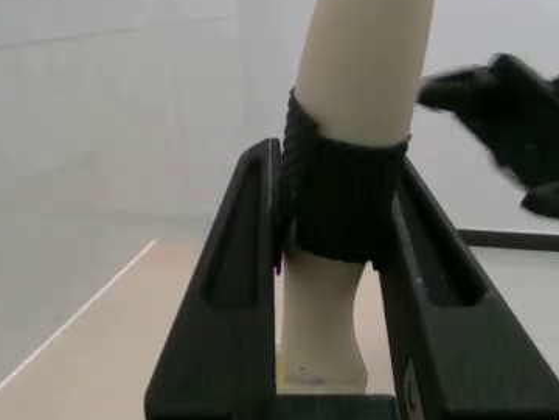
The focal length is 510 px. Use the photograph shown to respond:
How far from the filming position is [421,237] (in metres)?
0.086

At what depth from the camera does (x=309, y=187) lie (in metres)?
0.087

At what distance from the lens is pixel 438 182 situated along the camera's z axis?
6.924ft

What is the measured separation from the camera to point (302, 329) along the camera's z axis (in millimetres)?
105
